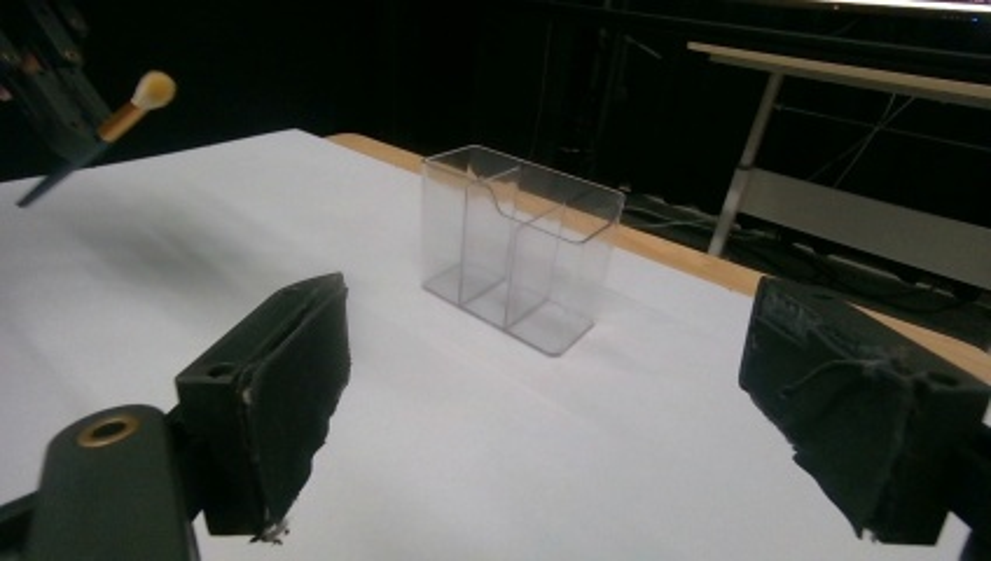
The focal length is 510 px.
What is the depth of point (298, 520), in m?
0.225
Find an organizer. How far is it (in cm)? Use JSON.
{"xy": [522, 246], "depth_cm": 31.4}
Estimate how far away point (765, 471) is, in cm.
26.9
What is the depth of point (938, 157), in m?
1.443
